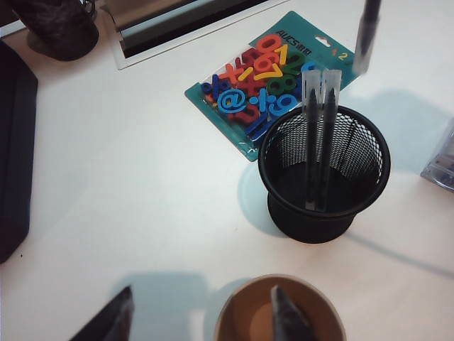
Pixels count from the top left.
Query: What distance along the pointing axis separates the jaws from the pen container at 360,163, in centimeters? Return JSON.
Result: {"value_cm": 17.3}
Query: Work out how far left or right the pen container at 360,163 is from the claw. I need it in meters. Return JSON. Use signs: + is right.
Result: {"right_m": 0.112}
